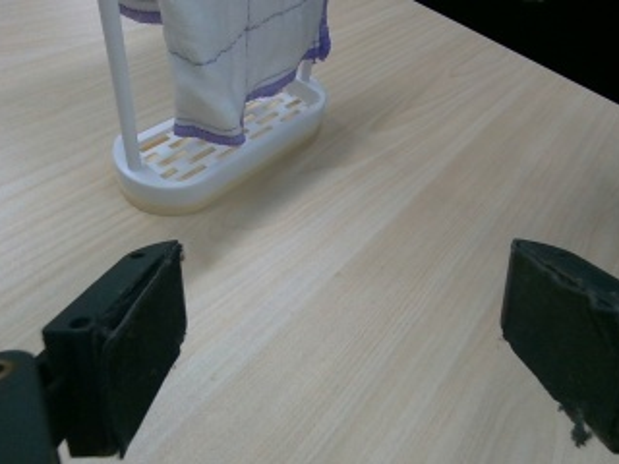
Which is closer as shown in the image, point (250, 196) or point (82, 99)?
point (250, 196)

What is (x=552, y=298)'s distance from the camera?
3.02 inches

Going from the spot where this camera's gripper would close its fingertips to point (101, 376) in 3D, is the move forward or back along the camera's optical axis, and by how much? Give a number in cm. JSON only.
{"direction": "back", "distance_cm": 5.0}

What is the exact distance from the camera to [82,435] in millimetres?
66

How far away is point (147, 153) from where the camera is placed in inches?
10.44

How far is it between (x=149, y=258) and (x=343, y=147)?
255mm

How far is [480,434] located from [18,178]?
0.292 m

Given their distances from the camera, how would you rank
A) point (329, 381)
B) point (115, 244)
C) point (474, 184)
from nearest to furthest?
point (329, 381)
point (115, 244)
point (474, 184)

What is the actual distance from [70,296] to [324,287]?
0.132 m

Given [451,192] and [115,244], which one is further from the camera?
[451,192]

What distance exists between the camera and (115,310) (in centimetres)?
6.9

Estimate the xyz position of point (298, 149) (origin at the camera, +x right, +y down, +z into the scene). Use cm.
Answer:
(-0.8, -6.1, 31.2)

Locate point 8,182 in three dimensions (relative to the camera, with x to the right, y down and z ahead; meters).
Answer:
(-0.178, -0.029, 0.247)

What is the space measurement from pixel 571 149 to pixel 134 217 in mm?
373

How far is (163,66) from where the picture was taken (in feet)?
1.140

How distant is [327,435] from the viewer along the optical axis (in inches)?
7.51

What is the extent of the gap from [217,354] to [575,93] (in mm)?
467

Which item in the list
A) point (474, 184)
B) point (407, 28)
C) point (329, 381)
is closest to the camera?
point (329, 381)

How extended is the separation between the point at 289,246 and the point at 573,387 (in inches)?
7.56

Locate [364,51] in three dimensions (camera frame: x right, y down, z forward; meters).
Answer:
(0.056, -0.184, 0.427)

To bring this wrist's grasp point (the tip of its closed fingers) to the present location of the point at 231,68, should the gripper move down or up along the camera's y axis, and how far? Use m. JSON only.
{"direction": "up", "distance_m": 0.086}

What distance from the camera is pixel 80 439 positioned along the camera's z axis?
6.6 centimetres

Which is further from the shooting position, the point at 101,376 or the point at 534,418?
the point at 534,418

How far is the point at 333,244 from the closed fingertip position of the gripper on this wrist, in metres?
0.148

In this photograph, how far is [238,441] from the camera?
182 mm

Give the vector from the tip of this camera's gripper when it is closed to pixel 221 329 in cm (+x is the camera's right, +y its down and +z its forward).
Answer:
(-5.5, 4.2, 10.0)

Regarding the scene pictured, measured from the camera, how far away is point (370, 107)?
36.5 centimetres
